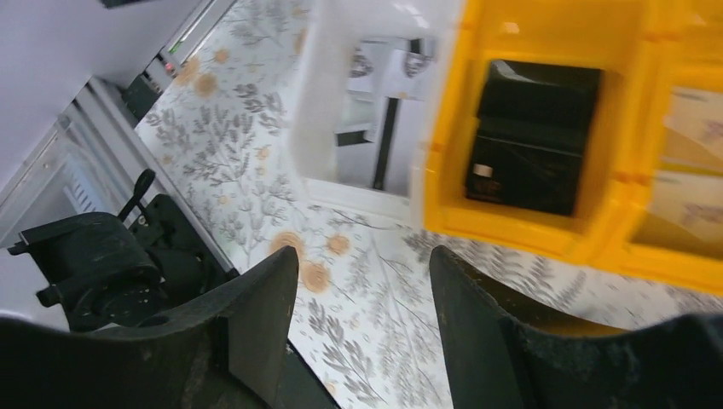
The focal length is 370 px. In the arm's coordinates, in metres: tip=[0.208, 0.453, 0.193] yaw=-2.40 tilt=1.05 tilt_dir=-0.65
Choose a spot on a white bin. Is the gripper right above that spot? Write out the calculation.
White bin: pixel (347, 20)
Going straight down, the gripper lands at: (431, 258)
Error right in the image ≈ -0.064 m
Error up in the image ≈ 0.219 m
Image right, in the arm's axes = (cos(yaw), sin(yaw)) = (cos(-2.40), sin(-2.40)) = (-0.737, -0.675)
Image up, in the arm's axes = (-sin(yaw), cos(yaw)) = (0.675, -0.737)
Move = error right × image right + error up × image up = -0.064 × (-0.737, -0.675) + 0.219 × (0.675, -0.737) = (0.195, -0.118) m
Goal = tip + move = (0.208, 0.453) + (0.195, -0.118) = (0.403, 0.335) m
Length of the move = √(0.195² + (-0.118)²) = 0.228 m
Lined up (within 0.02 m)? 0.228 ≥ 0.02, so no
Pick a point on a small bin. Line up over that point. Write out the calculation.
Small bin: pixel (575, 33)
Going straight down, the gripper lands at: (431, 258)
Error right in the image ≈ 0.120 m
Error up in the image ≈ 0.164 m
Image right, in the arm's axes = (cos(yaw), sin(yaw)) = (cos(-2.40), sin(-2.40)) = (-0.737, -0.675)
Image up, in the arm's axes = (-sin(yaw), cos(yaw)) = (0.675, -0.737)
Move = error right × image right + error up × image up = 0.120 × (-0.737, -0.675) + 0.164 × (0.675, -0.737) = (0.022, -0.202) m
Goal = tip + move = (0.208, 0.453) + (0.022, -0.202) = (0.230, 0.251) m
Length of the move = √(0.022² + (-0.202)²) = 0.203 m
Lined up to begin with (within 0.02 m)? 0.203 ≥ 0.02, so no
